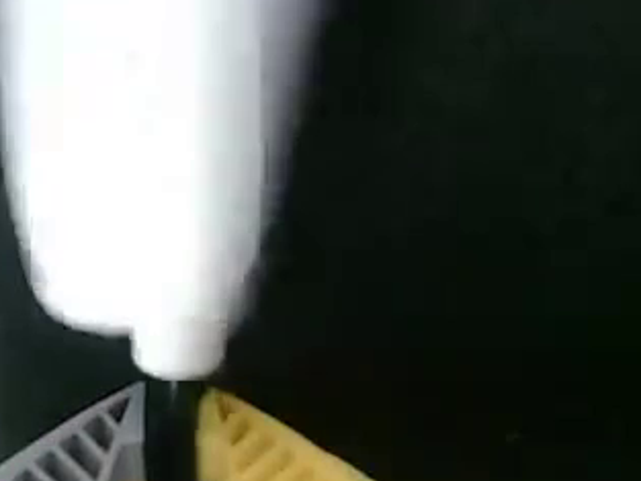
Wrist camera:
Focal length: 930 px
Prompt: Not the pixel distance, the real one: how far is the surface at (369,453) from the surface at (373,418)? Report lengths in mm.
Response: 4 mm

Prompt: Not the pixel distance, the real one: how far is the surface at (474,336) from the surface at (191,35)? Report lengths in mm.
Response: 44 mm

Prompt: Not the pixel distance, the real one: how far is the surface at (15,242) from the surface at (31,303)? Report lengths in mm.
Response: 8 mm

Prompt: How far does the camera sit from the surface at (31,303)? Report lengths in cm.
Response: 11.3 cm

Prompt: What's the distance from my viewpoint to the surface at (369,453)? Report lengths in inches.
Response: 4.2 in

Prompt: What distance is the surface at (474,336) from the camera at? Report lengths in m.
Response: 0.104 m

